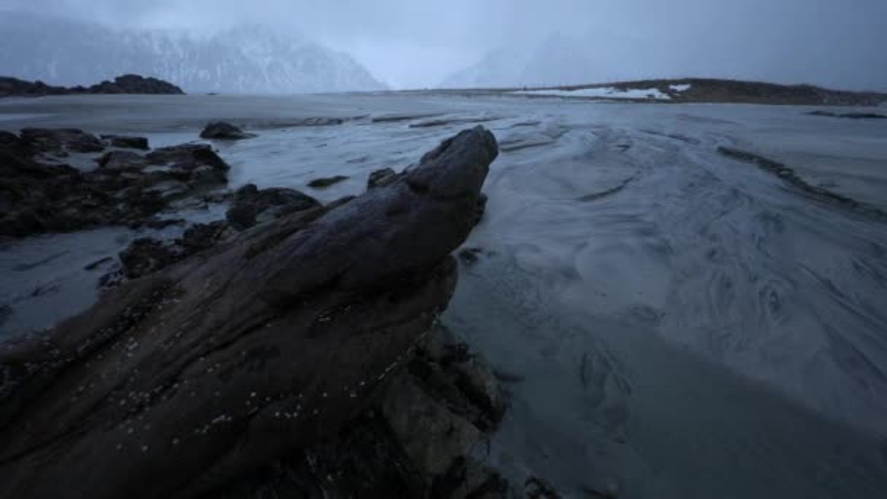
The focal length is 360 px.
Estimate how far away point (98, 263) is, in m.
4.020
